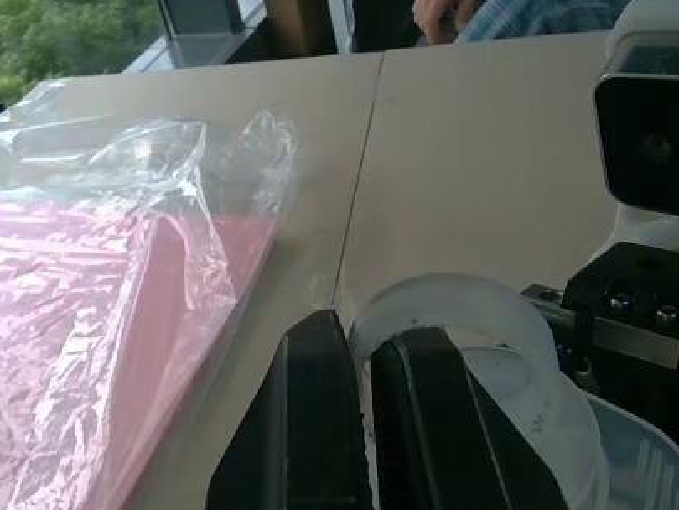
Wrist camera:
Tell me if the spot at pixel [619, 369] is nearer to the camera than 40 centimetres. (Y/N)
Y
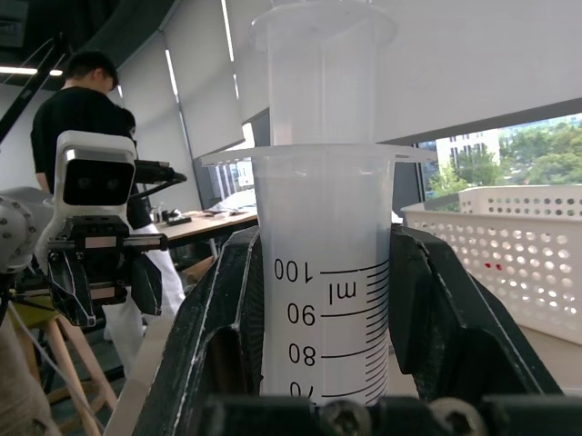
Tell me if the spot at pixel [564, 69] is nearer to the camera than 30 centimetres. (Y/N)
N
